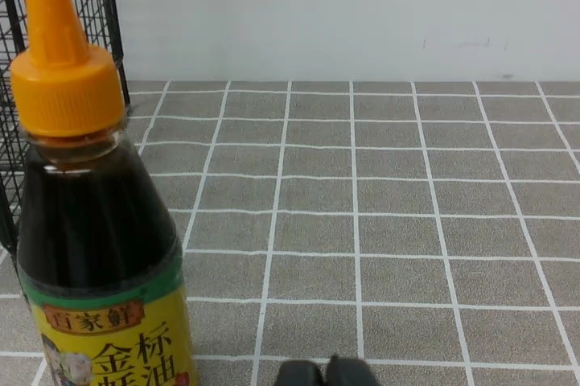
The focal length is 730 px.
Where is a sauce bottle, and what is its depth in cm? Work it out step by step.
Pixel: (100, 246)
Endpoints: (19, 230), (155, 190)
Span in pixels = sqrt((155 - 19)^2 + (230 - 190)^2) = 142 px
Real span ≈ 4.5 cm
Depth = focal length * real span / span in pixels = 730 * 4.5 / 142 = 23.1 cm
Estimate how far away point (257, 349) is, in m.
0.349
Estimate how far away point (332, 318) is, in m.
0.367
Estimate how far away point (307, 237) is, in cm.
42.0
